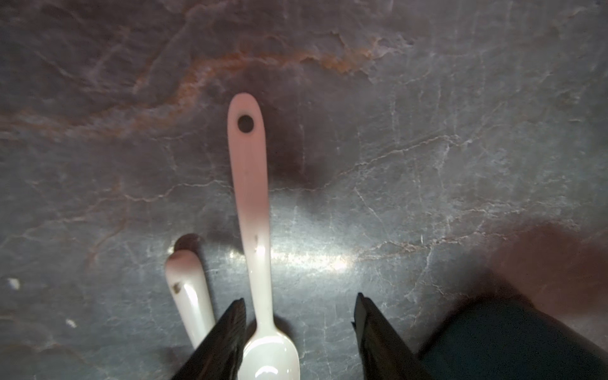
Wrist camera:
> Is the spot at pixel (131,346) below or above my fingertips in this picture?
below
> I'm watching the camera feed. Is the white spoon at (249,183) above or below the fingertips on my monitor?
above
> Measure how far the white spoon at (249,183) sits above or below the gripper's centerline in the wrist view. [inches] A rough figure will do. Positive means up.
+2
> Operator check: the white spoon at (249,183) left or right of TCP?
left
